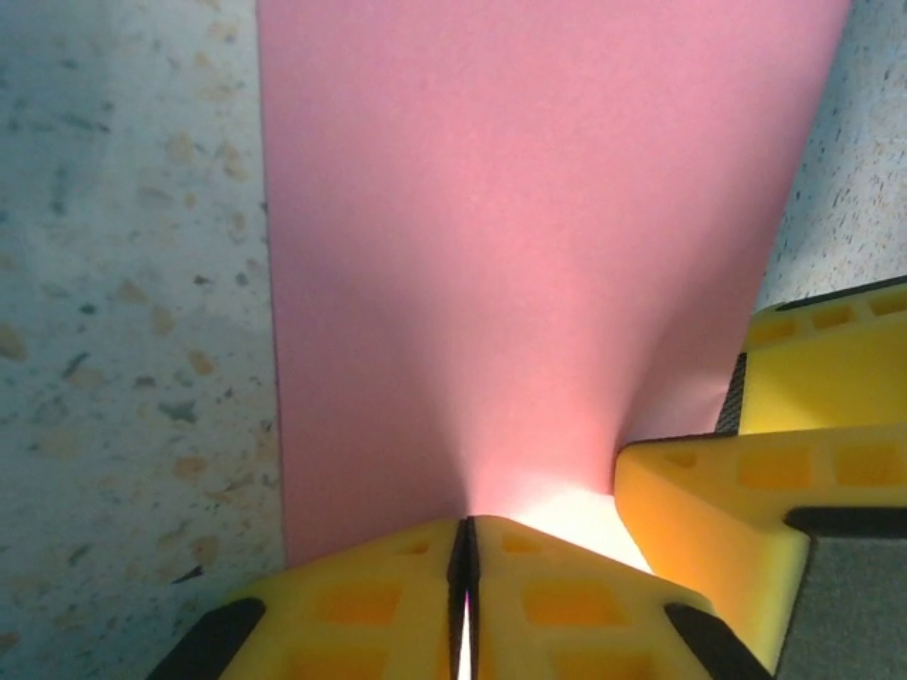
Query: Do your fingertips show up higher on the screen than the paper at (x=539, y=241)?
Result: no
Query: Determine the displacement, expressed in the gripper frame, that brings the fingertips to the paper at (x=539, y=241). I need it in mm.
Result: right 11, up 50, forward 8
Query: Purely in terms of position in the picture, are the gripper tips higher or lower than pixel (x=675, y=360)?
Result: lower
